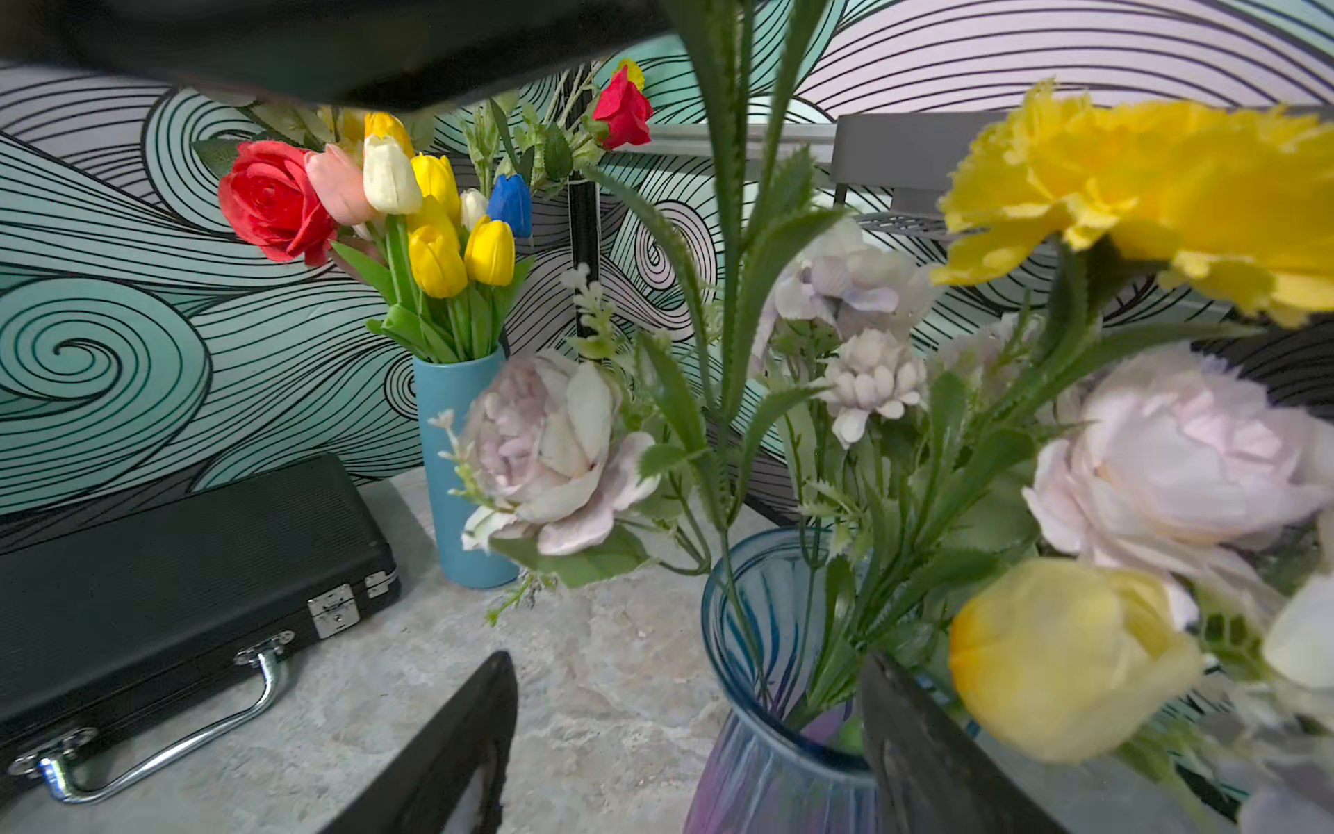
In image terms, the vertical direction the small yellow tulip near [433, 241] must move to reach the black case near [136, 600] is down.
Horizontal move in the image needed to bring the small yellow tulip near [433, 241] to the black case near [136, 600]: left.
